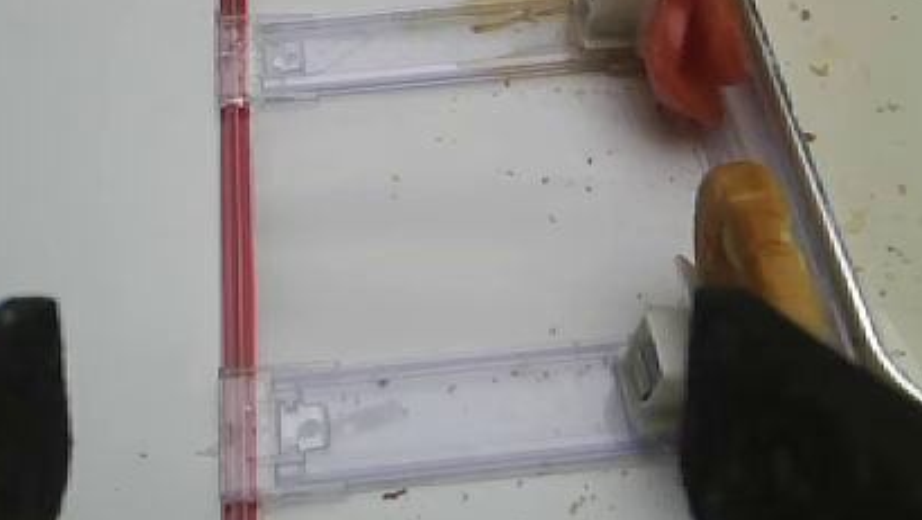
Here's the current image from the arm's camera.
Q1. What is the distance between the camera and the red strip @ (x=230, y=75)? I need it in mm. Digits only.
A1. 406

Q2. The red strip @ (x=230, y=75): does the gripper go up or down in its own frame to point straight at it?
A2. down

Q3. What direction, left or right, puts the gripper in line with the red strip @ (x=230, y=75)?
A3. left

